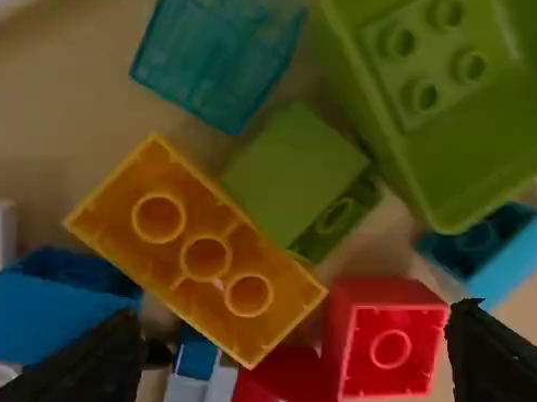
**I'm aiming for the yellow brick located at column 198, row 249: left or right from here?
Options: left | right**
left

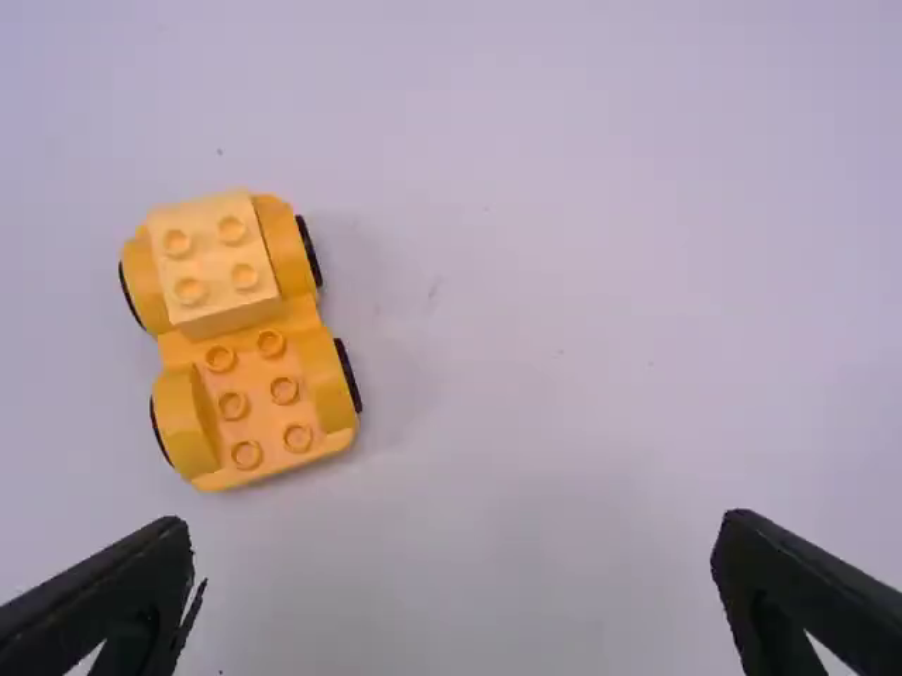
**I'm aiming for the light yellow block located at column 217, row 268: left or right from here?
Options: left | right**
left

